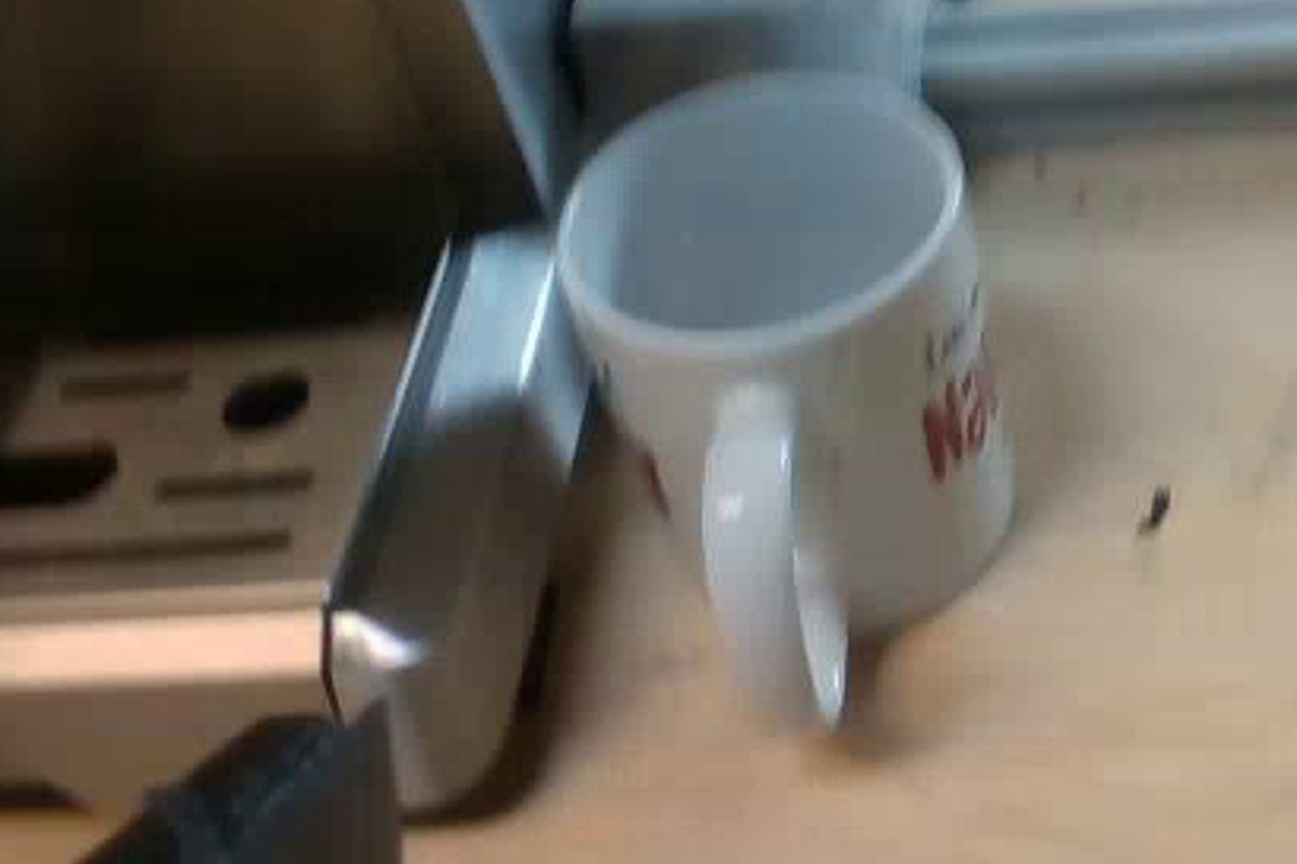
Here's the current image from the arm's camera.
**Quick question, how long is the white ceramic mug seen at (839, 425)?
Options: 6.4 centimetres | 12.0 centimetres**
12.0 centimetres

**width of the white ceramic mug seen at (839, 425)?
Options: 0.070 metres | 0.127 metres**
0.070 metres

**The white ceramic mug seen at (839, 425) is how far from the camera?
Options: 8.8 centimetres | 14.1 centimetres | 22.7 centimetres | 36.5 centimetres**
36.5 centimetres

